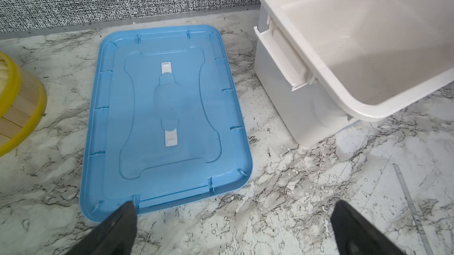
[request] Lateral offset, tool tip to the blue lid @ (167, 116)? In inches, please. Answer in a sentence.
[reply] I need to move sideways to line up with the blue lid @ (167, 116), and the move is 4.3 in left.
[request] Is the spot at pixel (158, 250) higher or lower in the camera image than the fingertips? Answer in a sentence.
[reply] In the camera image, the spot at pixel (158, 250) appears lower than the fingertips.
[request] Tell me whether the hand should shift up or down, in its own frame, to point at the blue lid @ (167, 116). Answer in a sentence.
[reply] For pointing at the blue lid @ (167, 116), the required vertical shift in the end effector's frame is down.
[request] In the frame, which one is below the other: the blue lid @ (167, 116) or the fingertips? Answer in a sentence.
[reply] In the frame, the fingertips are below the blue lid @ (167, 116).
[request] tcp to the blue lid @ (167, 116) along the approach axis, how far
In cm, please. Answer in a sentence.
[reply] Only counting the approach direction, the blue lid @ (167, 116) is forward of the fingertip plane by 23.6 cm.
